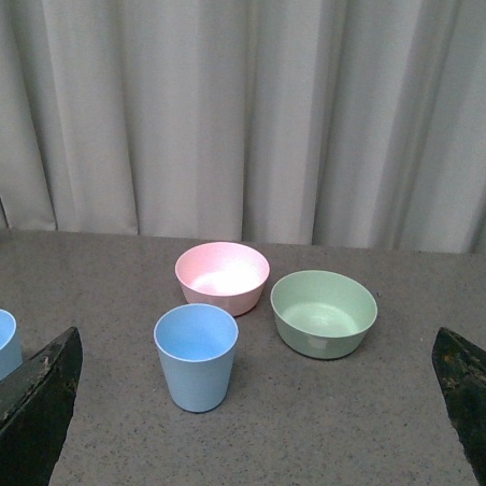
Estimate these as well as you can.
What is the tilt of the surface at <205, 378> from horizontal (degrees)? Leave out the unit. 82
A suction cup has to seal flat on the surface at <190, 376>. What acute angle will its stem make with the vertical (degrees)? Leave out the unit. 83
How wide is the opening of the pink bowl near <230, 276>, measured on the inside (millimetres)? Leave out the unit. 115
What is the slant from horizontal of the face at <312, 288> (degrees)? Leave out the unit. 72
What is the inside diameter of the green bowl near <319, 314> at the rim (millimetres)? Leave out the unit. 113
